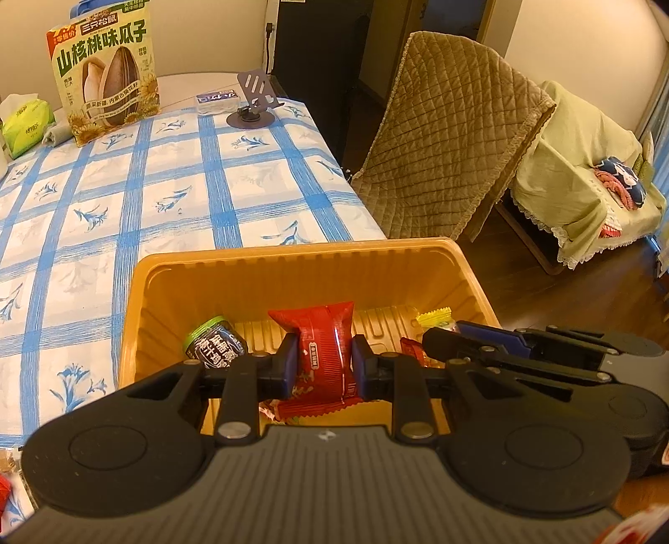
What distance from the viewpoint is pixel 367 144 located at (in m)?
1.977

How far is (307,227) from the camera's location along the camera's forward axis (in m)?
0.352

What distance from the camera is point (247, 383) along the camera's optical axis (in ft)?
0.266

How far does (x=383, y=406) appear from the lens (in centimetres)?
23.2

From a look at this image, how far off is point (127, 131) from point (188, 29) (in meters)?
0.732

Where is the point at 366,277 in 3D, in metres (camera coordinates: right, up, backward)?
(0.034, -0.011, -0.266)

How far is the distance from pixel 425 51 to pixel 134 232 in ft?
2.538

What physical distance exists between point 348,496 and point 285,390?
5.5cm

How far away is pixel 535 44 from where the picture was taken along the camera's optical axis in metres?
1.150

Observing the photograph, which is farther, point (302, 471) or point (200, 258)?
point (200, 258)

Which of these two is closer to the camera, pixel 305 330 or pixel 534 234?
pixel 305 330

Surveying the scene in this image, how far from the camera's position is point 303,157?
44.2 cm

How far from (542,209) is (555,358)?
67.59 inches

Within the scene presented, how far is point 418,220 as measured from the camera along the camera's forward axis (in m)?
0.838

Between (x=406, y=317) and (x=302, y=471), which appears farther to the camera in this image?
(x=406, y=317)

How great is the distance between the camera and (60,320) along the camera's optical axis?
8.88 inches

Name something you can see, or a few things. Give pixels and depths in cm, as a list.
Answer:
- phone stand [255,100]: 46.4 cm
- green-lidded dark cup [215,340]: 22.7 cm
- blue checked tablecloth [167,188]: 36.7 cm
- big sunflower-seed bag [107,71]: 36.7 cm
- red snack packet [324,355]: 14.0 cm
- orange plastic bin [292,260]: 23.8 cm

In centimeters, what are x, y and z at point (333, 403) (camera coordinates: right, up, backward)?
(0.3, -6.5, -13.6)
